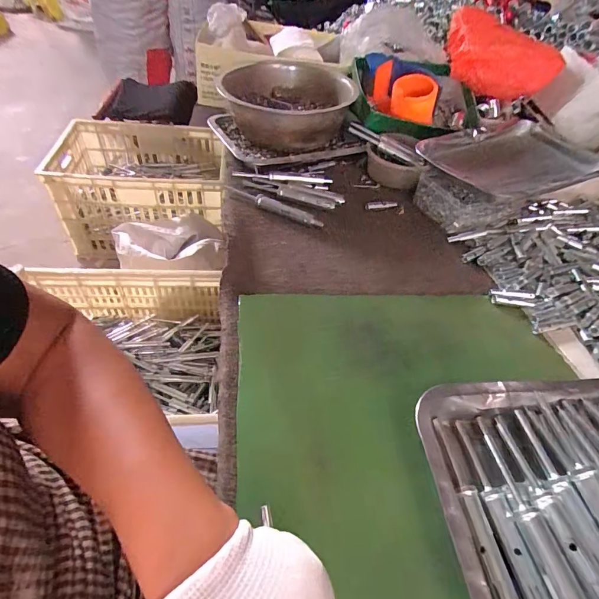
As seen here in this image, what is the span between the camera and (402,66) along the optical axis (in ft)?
2.177

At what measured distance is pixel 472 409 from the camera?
0.333 metres

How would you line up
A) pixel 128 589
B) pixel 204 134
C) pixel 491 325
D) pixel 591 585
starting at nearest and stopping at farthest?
pixel 591 585 → pixel 128 589 → pixel 491 325 → pixel 204 134

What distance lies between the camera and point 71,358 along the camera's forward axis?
0.278 meters

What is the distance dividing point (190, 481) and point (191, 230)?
0.863 metres

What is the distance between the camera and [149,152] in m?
1.311

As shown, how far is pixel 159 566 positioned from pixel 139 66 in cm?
194.5

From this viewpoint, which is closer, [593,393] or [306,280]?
[593,393]

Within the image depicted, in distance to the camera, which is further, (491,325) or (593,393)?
(491,325)

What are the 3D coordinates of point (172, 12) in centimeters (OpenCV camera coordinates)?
(-55.1, -124.1, 161.5)

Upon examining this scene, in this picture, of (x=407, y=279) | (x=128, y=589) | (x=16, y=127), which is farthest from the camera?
(x=16, y=127)

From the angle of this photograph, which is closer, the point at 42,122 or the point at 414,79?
the point at 414,79

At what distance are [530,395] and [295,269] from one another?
0.281 metres

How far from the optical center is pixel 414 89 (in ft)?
2.026

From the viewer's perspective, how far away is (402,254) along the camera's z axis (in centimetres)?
51.5

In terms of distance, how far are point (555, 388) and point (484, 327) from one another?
10.4 centimetres

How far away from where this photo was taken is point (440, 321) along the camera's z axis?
1.419 feet

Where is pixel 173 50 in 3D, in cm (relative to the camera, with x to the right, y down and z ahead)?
(-60.9, -120.3, 180.4)

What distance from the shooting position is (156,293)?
863mm

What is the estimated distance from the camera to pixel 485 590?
240 mm

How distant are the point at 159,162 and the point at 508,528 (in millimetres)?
1385

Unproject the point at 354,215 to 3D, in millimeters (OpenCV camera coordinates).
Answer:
(82, -126, 560)

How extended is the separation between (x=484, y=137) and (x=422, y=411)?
1.656 ft
